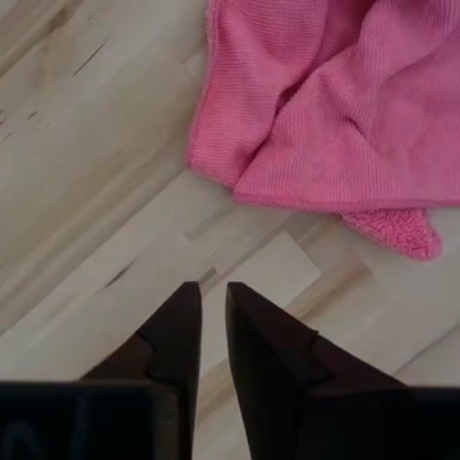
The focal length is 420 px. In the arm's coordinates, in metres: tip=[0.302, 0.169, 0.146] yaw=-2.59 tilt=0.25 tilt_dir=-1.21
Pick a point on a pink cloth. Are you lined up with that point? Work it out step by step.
Pink cloth: at (357, 123)
Going straight down, the gripper lands at: (184, 237)
Gap right in the image ≈ 0.096 m
Gap up in the image ≈ 0.069 m
Image right, in the arm's axes = (cos(yaw), sin(yaw)) = (cos(-2.59), sin(-2.59)) = (-0.852, -0.524)
Image up, in the arm's axes = (-sin(yaw), cos(yaw)) = (0.524, -0.852)
Move = gap right × image right + gap up × image up = 0.096 × (-0.852, -0.524) + 0.069 × (0.524, -0.852) = (-0.046, -0.109) m
New position = tip + move = (0.302, 0.169) + (-0.046, -0.109) = (0.256, 0.060) m
Length of the move = √((-0.046)² + (-0.109)²) = 0.118 m
Lined up (within 0.02 m)? 0.118 ≥ 0.02, so no
